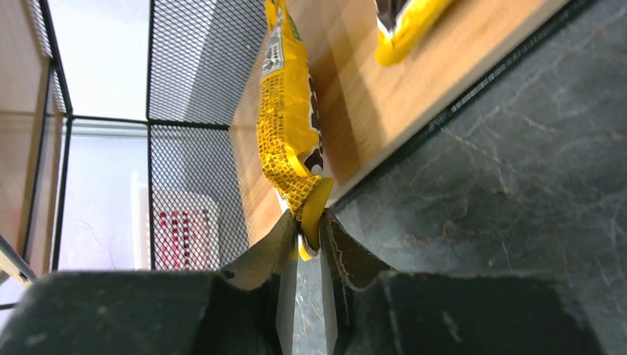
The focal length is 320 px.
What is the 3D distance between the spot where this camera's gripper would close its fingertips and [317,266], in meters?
0.081

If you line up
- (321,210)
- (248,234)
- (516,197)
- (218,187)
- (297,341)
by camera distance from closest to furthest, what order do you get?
(516,197)
(321,210)
(297,341)
(248,234)
(218,187)

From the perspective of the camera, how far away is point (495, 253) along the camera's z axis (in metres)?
0.112

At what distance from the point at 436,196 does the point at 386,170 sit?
1.25 inches

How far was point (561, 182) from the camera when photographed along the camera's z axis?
9.4 centimetres

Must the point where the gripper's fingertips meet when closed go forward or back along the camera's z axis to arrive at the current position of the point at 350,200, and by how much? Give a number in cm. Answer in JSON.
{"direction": "forward", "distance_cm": 3.4}

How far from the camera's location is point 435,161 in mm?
133

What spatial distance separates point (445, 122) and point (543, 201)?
46 mm

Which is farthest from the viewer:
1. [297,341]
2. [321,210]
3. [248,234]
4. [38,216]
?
[248,234]

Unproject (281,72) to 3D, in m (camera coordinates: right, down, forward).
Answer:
(-0.014, -0.049, 0.147)

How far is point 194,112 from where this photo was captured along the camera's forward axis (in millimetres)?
596

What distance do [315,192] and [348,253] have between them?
1.74 inches

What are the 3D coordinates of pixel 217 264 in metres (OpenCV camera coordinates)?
(-0.129, 0.117, 0.435)

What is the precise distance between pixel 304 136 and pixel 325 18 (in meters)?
0.082

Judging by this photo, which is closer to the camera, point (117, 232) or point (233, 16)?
point (233, 16)

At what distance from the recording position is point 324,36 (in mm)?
178

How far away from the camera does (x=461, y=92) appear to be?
0.369 ft

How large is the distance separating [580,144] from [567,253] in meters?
0.032

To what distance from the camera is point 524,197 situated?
0.103 metres

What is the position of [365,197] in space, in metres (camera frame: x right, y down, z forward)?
(0.029, 0.010, 0.173)

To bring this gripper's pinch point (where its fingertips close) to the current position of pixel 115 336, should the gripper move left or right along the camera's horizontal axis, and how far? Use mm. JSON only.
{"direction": "left", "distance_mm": 17}

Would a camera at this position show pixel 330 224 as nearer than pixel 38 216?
Yes

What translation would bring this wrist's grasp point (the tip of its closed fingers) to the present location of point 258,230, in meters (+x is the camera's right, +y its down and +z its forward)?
(-0.044, 0.027, 0.124)

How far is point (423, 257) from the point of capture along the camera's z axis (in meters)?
0.140

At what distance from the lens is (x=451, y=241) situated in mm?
127

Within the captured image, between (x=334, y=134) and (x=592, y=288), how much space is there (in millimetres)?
119

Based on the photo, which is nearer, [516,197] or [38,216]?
[516,197]
